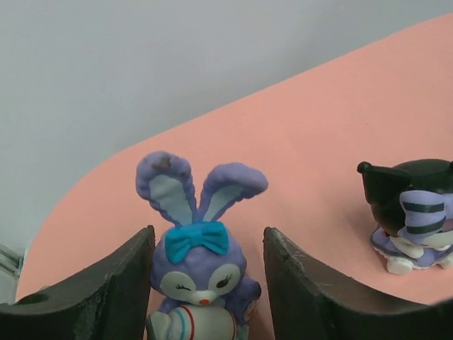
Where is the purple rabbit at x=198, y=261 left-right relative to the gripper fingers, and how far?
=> 0.3 centimeters to the left
